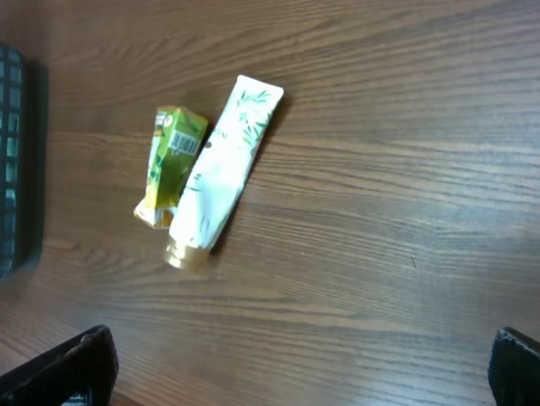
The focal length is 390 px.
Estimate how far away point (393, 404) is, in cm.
34.7
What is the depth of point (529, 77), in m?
0.307
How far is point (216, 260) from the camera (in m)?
0.445
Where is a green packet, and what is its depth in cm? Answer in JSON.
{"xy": [180, 124], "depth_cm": 41.5}
